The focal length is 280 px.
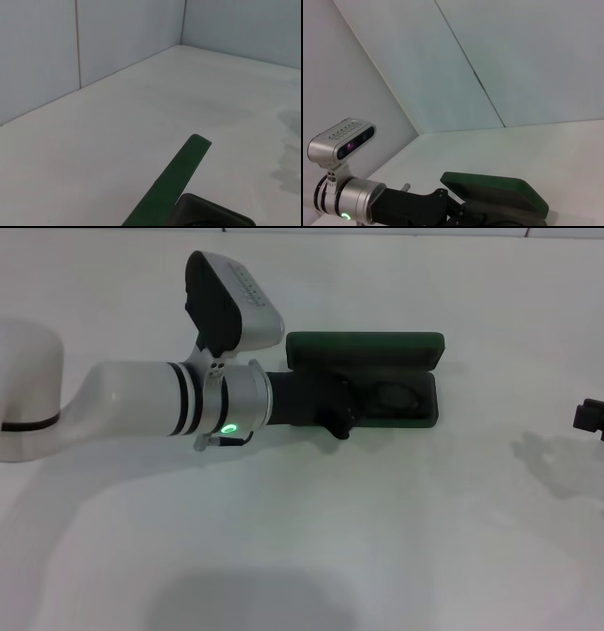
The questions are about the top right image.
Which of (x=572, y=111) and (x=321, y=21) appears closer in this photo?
(x=572, y=111)

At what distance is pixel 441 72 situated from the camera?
27.41 inches

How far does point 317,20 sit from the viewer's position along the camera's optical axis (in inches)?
32.75

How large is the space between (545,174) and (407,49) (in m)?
0.459

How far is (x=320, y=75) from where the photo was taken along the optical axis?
32.80 inches

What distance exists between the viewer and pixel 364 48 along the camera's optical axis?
2.849 ft

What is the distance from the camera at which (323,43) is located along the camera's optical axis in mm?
840

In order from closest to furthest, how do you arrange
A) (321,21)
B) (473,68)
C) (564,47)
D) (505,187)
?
(505,187) → (564,47) → (473,68) → (321,21)

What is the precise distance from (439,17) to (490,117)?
0.854 ft

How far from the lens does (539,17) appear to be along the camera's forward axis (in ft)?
1.518

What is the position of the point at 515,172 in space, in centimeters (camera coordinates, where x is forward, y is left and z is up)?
(50.2, -10.3, -10.4)

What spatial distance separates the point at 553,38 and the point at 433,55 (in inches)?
11.74

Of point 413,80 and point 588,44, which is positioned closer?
point 588,44

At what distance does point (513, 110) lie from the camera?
625mm

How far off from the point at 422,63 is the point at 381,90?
0.274 metres

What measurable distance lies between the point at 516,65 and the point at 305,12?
63.6cm

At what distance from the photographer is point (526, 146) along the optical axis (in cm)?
56.2

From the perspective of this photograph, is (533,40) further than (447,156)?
No

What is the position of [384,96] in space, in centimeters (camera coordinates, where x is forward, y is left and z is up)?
(93.8, 23.7, 5.6)

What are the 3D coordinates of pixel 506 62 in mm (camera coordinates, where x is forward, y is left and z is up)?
(557, -97, 99)

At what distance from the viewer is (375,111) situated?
0.920 meters

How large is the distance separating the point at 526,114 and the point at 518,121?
0.114ft

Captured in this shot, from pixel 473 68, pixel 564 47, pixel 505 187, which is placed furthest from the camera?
pixel 473 68
